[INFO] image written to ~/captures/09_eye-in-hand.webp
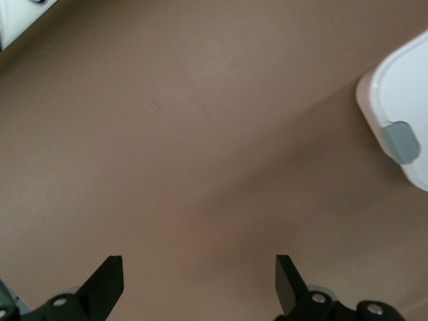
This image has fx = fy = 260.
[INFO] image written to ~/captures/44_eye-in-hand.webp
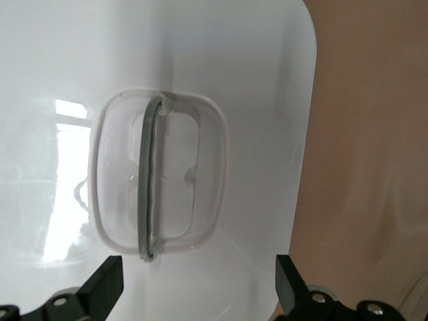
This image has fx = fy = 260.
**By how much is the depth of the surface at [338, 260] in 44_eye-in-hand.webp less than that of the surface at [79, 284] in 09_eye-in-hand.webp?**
17.2 centimeters

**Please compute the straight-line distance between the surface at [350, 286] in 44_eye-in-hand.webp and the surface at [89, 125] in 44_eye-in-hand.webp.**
40.6 centimeters

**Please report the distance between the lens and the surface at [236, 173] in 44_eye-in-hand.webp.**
27.3 centimeters

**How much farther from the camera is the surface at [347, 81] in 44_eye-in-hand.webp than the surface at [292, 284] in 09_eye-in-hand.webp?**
19.4 centimeters

